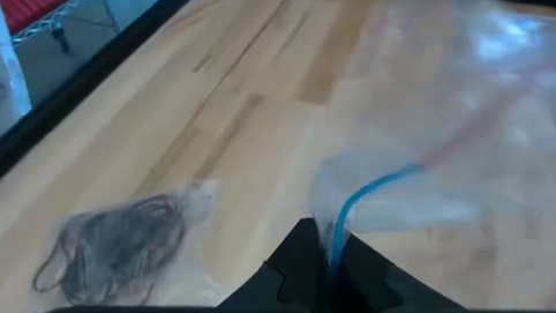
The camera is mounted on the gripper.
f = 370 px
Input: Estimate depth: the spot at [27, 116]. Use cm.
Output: approximately 40 centimeters
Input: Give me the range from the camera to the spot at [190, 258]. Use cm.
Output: approximately 29 centimeters
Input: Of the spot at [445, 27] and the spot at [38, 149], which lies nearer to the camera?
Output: the spot at [38, 149]
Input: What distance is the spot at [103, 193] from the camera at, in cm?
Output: approximately 34 centimeters
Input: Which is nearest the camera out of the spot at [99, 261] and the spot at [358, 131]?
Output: the spot at [99, 261]
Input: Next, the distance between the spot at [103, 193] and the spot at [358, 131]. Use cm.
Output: approximately 25 centimeters
